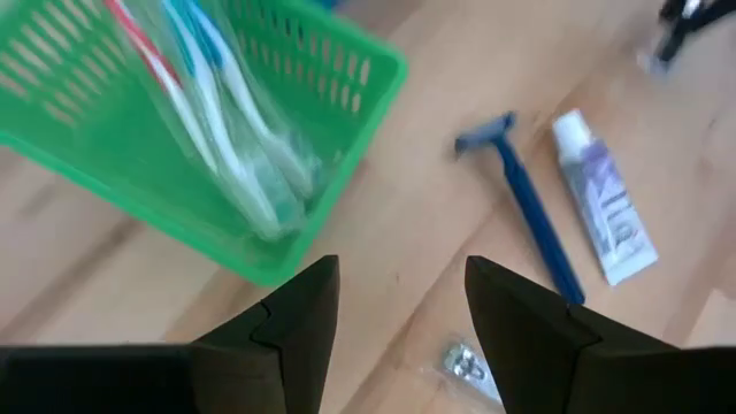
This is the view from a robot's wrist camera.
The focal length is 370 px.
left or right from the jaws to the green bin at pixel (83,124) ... Left
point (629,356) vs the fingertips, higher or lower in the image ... Lower
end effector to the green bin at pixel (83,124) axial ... 3.7 inches
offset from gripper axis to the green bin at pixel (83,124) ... Left by 6.2 inches; up by 1.3 inches
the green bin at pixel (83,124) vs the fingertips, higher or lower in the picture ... Higher
